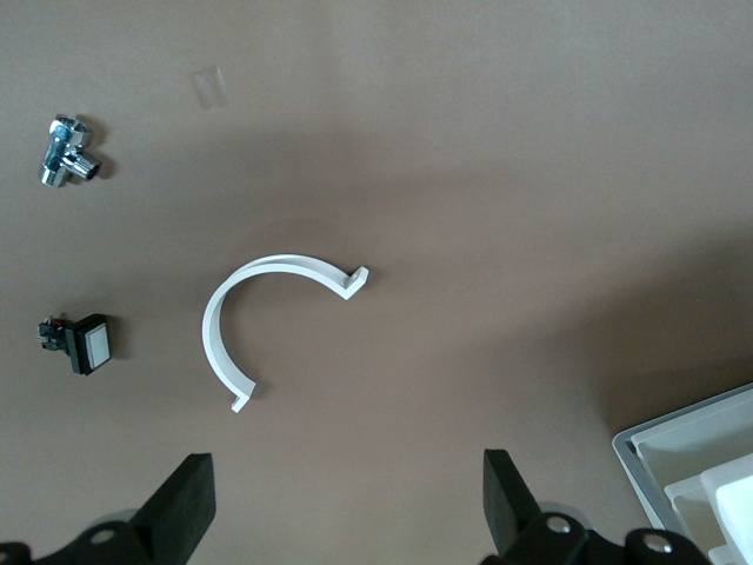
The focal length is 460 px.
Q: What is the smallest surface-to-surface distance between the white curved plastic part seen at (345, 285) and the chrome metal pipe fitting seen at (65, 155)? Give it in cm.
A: 13.3
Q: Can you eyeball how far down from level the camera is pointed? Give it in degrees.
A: 67
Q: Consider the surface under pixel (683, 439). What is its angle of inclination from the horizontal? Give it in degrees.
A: 10
